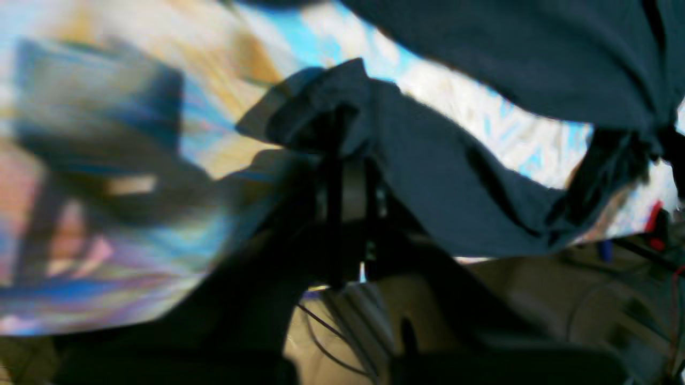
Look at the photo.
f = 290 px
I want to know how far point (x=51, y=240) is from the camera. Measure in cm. 9.6 centimetres
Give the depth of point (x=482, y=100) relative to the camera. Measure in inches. 6.5 inches
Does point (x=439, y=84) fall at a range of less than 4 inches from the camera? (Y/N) N
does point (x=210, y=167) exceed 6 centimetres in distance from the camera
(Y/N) Y
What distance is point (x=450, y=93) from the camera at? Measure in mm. 151 millimetres
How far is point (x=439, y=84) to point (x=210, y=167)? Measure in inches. 4.4 inches
